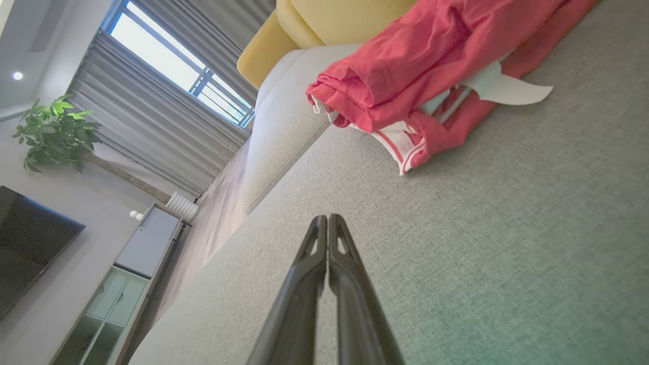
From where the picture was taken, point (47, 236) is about 79.6 inches away.
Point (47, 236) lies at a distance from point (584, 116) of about 124.5 inches.
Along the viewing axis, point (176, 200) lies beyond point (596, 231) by 119.2 inches.
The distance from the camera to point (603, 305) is 3.6 inches.
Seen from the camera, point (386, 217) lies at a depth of 7.3 inches.
